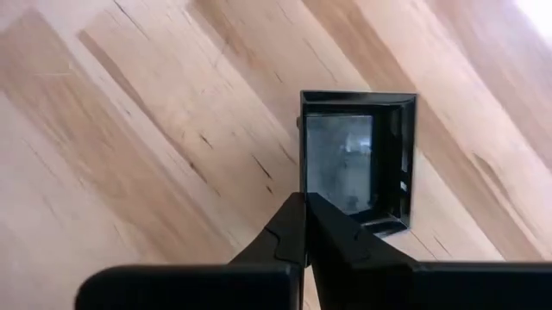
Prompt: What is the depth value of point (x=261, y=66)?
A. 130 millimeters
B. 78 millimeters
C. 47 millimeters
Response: A

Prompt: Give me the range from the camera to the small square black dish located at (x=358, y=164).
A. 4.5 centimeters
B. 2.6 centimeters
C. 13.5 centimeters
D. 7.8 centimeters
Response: C

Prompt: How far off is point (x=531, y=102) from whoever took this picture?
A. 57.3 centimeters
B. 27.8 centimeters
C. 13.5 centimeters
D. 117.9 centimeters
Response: C

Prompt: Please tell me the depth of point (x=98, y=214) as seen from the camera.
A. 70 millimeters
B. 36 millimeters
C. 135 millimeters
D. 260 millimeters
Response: C

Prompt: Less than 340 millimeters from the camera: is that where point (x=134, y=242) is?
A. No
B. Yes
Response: B

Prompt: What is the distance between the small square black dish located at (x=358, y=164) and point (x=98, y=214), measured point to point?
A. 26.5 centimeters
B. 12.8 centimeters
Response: B

